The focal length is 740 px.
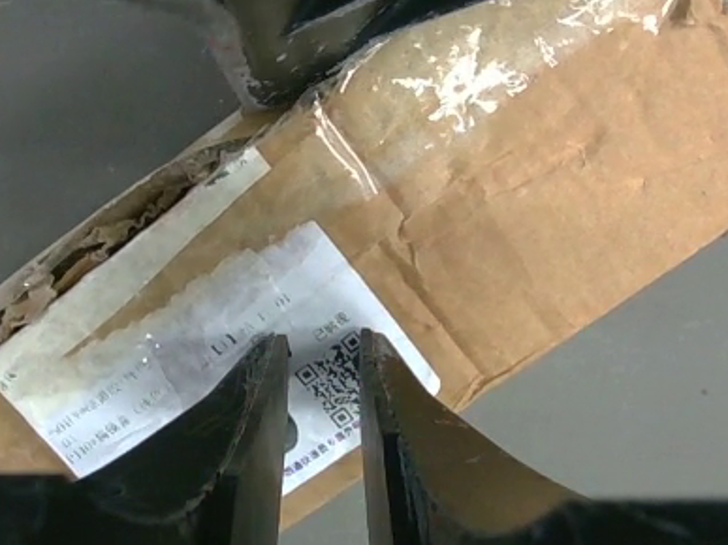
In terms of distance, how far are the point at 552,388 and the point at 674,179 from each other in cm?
10.6

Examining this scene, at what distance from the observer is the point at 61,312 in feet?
0.464

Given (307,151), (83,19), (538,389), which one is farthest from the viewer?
(538,389)

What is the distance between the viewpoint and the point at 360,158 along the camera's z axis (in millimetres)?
136

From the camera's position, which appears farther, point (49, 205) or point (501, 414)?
point (501, 414)

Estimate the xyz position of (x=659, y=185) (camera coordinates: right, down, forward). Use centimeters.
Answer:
(5.6, -1.7, 14.2)

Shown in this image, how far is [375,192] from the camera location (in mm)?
139

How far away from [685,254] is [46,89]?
0.547ft

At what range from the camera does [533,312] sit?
149 millimetres

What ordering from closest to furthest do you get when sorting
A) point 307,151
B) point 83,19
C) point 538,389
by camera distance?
point 307,151
point 83,19
point 538,389

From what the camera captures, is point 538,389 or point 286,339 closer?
point 286,339

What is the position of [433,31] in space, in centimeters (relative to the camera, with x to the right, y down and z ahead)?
(1.2, -4.3, 13.0)

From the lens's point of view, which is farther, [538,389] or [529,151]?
[538,389]

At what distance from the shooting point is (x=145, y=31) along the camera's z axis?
0.637 ft

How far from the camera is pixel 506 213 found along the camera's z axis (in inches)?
5.59

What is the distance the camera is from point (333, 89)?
132 millimetres

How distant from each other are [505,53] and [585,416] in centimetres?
14.2

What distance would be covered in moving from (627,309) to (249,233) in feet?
0.439

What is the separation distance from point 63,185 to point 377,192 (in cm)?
11.3

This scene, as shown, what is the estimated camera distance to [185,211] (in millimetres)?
137

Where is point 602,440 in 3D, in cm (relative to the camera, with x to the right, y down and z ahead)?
(7.6, 5.4, 24.0)

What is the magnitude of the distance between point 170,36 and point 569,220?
0.389ft

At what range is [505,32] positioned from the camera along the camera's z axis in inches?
5.16
